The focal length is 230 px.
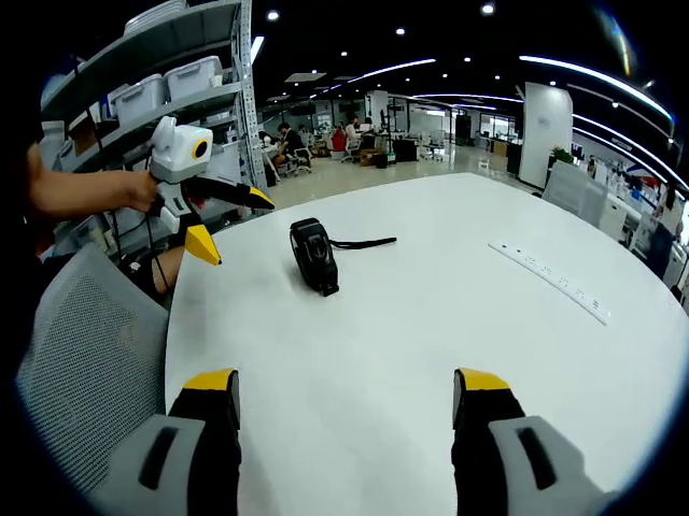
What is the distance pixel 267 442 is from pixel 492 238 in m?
0.503

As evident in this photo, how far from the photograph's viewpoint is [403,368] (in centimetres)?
20.9

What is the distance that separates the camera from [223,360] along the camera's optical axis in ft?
0.731

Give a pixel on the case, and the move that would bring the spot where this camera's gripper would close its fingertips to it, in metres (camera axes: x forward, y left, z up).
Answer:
(314, 257), offset (0.168, 0.048, 0.072)

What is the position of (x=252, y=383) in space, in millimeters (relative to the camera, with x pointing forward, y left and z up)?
(201, 101, -124)

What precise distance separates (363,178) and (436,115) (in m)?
3.644

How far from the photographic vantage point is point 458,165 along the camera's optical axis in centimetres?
417.7

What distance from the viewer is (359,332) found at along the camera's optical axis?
0.254 meters

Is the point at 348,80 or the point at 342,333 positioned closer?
the point at 342,333

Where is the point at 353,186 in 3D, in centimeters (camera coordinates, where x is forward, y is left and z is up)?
(331.9, -7.4, 120.1)

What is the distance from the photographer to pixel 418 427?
0.155m

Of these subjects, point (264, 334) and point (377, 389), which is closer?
point (377, 389)

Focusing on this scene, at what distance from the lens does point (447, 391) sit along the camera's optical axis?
0.180 m

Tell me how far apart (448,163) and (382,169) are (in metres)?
1.597

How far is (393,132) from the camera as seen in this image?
475.5 centimetres

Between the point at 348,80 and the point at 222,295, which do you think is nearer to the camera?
the point at 222,295

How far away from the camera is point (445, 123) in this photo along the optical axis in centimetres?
501.6

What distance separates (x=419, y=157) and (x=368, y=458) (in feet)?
18.901
